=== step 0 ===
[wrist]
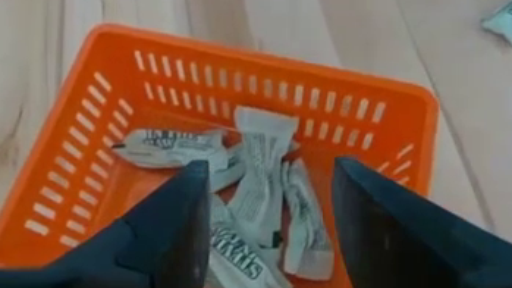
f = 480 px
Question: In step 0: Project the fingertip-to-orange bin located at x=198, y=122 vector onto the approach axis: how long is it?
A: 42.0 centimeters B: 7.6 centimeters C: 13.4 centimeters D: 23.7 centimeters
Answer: C

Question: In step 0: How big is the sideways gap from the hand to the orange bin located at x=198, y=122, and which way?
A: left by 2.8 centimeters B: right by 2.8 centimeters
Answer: A

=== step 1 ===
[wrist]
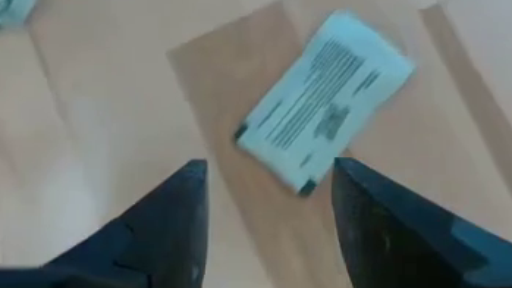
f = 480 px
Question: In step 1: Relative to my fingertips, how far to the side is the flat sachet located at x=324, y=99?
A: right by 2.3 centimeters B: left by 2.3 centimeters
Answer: A

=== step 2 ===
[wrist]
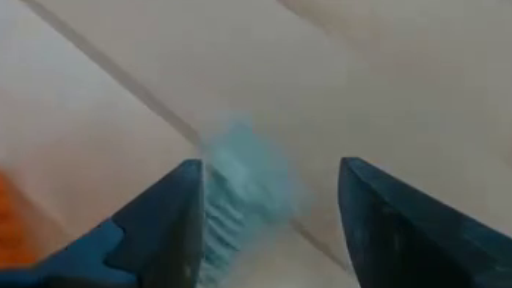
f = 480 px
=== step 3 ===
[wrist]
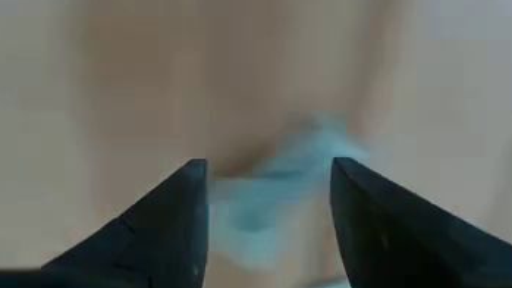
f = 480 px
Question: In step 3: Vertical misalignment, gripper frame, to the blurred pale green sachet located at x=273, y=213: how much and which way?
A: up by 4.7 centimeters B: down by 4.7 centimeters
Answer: B

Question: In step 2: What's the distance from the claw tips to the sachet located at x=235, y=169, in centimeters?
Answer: 1.5 centimeters

